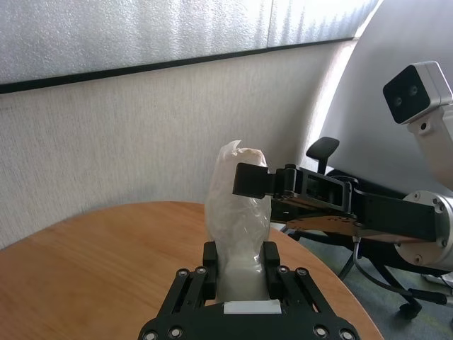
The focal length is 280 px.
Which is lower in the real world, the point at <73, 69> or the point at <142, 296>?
the point at <142, 296>
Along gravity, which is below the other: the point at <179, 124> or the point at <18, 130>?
the point at <179, 124>
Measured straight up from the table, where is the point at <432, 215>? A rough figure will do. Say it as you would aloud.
two hundred twenty-two millimetres
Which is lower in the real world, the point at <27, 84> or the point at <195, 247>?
the point at <195, 247>
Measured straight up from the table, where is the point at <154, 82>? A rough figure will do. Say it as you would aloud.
two hundred millimetres
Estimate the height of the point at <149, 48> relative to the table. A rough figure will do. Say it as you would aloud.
two hundred sixty-six millimetres
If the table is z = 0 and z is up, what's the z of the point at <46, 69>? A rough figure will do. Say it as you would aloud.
two hundred fifty-six millimetres
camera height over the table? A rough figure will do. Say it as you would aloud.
three hundred fifty-seven millimetres
